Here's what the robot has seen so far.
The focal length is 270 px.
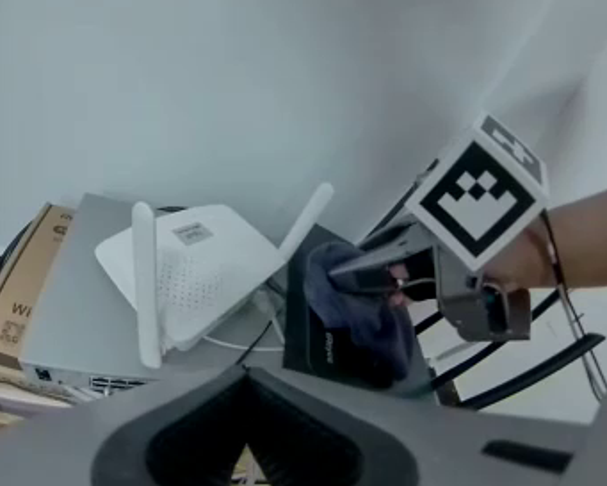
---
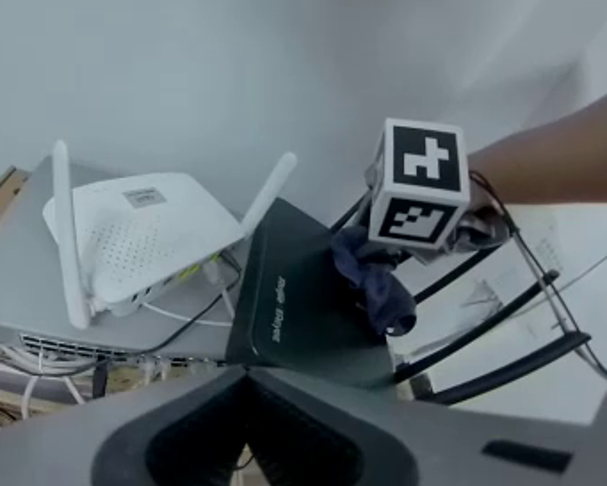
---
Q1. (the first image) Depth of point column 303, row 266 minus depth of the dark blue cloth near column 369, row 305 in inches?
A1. 2.3 inches

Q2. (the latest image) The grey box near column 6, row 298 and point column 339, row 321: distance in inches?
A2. 11.6 inches

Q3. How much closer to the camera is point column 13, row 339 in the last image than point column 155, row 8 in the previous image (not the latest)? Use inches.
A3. 2.8 inches

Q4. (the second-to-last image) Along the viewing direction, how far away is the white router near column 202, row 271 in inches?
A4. 9.0 inches

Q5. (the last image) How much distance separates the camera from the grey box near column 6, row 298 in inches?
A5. 4.7 inches

